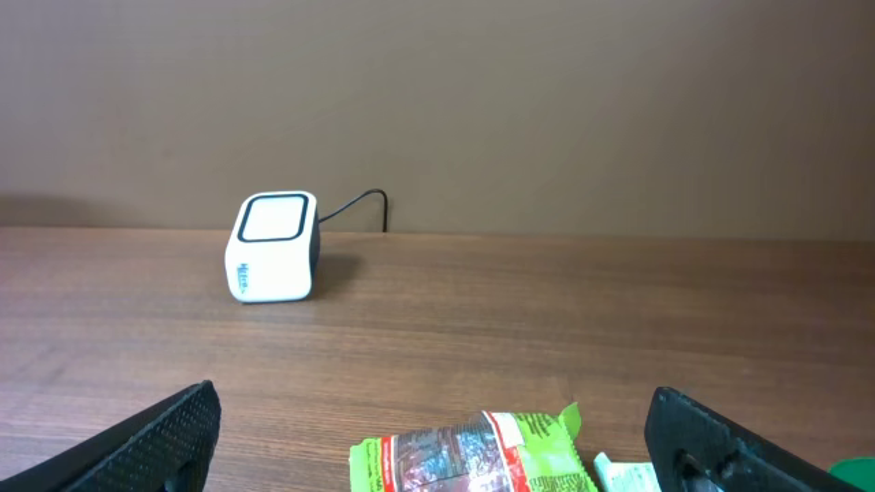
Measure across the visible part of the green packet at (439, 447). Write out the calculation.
Physical size ≈ 13.0 cm
Endpoints: (352, 447), (573, 447)
Apparent size = 573 - 352 = 221 px
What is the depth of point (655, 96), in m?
0.53
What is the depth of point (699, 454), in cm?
7.6
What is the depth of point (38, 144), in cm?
65.1
